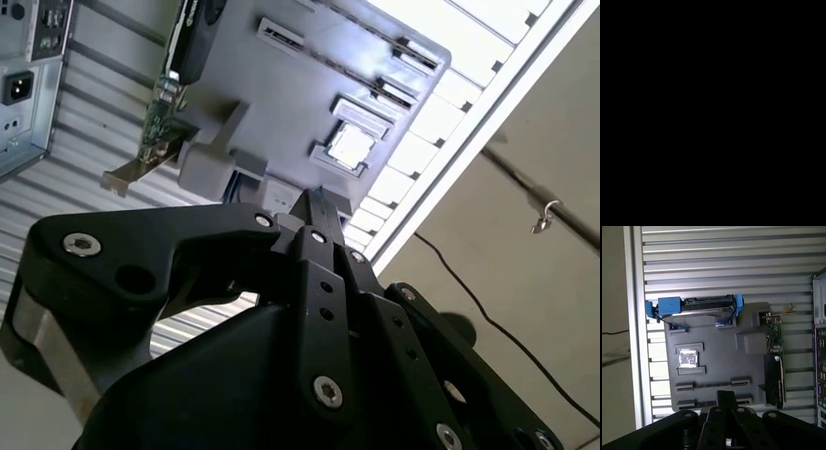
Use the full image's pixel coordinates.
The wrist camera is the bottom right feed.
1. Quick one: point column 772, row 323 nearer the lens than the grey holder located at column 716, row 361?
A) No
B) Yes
B
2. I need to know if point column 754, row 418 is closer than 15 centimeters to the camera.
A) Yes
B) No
A
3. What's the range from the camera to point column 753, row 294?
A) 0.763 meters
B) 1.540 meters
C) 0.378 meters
C
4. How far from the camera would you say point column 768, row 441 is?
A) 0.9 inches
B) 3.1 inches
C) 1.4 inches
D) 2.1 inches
B
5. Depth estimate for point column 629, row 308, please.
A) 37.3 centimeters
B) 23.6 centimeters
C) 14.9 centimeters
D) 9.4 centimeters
A
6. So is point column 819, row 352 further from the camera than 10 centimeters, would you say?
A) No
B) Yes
B
